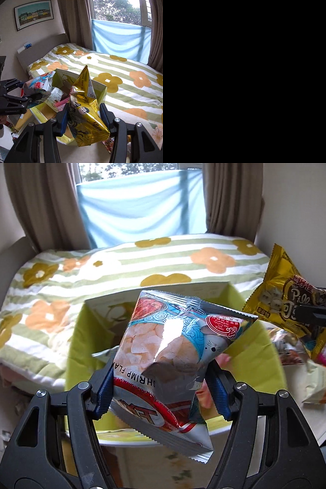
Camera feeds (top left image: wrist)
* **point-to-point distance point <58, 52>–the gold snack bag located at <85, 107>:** 130.0 cm.
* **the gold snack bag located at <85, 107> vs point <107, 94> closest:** The gold snack bag located at <85, 107>.
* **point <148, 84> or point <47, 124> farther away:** Point <148, 84>.
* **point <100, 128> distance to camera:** 7.0 cm.
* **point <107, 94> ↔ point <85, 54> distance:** 82.1 cm.
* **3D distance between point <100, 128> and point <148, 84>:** 87.9 cm.
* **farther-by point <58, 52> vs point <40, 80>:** 103.8 cm.
